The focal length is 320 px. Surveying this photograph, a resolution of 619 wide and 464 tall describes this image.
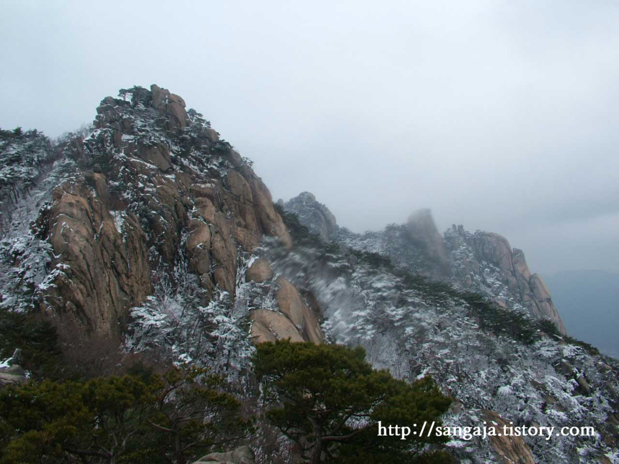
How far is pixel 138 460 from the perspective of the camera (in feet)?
25.5

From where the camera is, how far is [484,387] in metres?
22.4

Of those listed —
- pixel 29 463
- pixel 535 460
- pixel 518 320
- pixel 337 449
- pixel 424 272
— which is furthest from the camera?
pixel 424 272

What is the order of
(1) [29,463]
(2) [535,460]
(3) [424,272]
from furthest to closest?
(3) [424,272]
(2) [535,460]
(1) [29,463]

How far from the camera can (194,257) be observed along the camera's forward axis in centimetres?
2230

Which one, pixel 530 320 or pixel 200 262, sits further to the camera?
pixel 530 320

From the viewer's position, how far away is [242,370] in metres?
17.4

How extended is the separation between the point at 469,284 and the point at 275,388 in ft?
175

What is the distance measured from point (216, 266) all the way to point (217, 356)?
21.1ft

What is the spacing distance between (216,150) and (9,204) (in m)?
16.0

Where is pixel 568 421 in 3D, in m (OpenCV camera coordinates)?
(15.91, 11.64, 19.95)

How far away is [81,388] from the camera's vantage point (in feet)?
21.7

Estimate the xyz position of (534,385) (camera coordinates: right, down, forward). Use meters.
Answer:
(15.42, 10.56, 22.30)

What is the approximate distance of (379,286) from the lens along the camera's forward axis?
30234 millimetres

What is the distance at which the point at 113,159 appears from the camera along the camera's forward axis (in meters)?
25.7

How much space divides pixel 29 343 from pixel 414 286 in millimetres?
27438

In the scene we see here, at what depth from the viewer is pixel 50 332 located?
1409 cm

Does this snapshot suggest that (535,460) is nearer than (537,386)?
Yes

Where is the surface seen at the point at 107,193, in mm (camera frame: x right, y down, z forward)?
(-14238, -2754, 22938)

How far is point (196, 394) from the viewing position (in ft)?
29.5

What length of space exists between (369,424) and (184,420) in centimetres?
499

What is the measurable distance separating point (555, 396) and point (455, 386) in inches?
255

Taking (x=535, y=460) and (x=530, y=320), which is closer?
(x=535, y=460)
